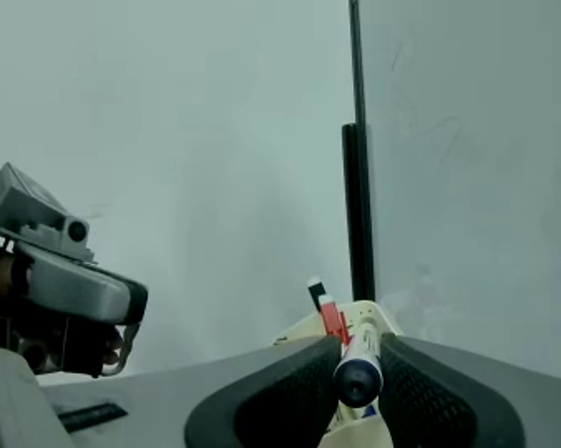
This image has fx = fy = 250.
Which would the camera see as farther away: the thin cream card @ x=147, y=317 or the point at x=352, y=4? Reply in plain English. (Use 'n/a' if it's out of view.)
n/a
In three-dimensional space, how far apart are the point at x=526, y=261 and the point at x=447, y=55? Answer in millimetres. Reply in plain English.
About 83 millimeters, straight-line.
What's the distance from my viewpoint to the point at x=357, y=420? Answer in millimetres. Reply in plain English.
126 millimeters from the camera.
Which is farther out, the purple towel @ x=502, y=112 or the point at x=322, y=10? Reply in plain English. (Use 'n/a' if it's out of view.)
n/a
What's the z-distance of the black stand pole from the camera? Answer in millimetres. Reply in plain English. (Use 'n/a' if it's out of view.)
Looks like 186 millimeters.
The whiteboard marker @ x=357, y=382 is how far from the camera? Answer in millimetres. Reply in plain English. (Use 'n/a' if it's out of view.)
Around 83 millimeters.
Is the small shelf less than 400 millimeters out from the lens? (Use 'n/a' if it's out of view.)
n/a
